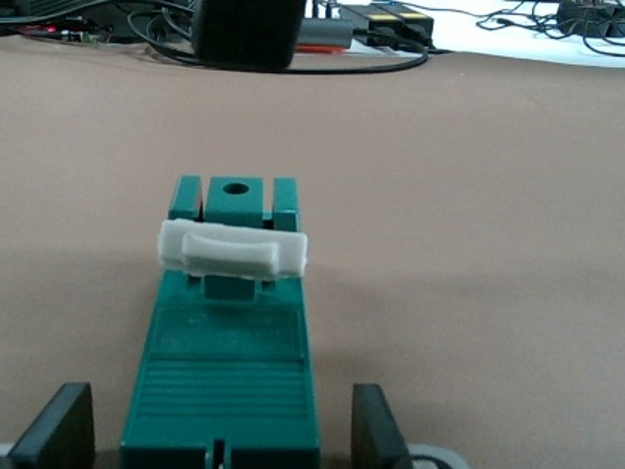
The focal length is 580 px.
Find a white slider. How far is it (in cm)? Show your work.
Location: (197, 249)
Edge pixels: (159, 243), (305, 260)
Apparent span = √((305 - 159)² + (260 - 243)²) = 147 px
Real span ≈ 3.8 cm
Distance = focal length · real span / apparent span = 580 · 3.8 / 147 = 15.0 cm
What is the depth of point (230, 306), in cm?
16.3
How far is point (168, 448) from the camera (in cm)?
12.2
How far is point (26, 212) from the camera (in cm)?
27.5
